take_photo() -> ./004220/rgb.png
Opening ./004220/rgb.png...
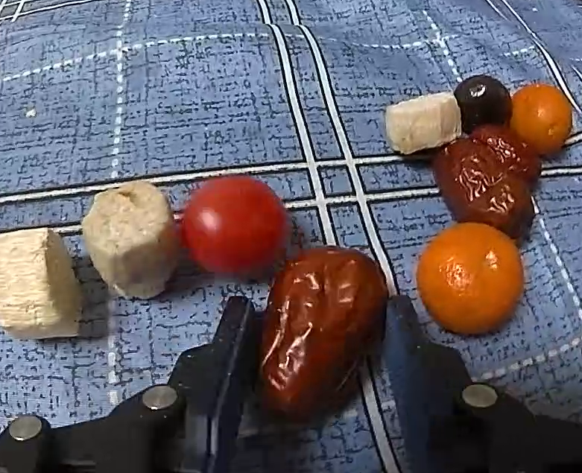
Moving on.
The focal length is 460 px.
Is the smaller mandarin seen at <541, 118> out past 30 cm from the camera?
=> No
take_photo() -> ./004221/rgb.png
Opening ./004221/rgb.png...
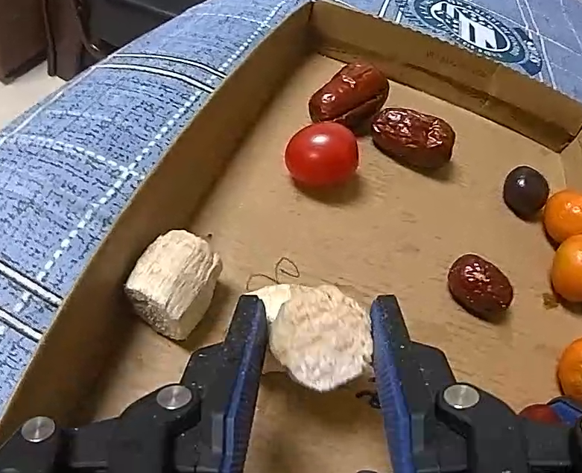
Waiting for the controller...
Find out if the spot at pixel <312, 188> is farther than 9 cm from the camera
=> Yes
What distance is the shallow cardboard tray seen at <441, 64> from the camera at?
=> ~26.7 cm
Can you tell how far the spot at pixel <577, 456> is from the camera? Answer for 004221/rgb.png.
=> ~6.2 cm
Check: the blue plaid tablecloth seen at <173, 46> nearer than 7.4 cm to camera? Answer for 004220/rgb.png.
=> No
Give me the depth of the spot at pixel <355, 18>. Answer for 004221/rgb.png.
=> ~26.2 cm
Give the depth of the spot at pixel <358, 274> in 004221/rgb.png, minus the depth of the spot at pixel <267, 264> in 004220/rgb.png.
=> 5.5 cm
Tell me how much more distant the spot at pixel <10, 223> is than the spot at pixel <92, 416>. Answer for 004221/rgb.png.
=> ~2.9 cm
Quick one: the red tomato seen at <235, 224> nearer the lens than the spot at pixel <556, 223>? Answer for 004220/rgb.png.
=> Yes
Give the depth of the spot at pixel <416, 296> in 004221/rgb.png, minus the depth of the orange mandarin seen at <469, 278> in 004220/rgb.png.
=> 6.3 cm
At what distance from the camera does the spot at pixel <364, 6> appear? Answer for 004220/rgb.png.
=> ~21.6 cm
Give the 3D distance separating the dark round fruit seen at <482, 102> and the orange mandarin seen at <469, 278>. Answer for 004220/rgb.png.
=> ~8.7 cm
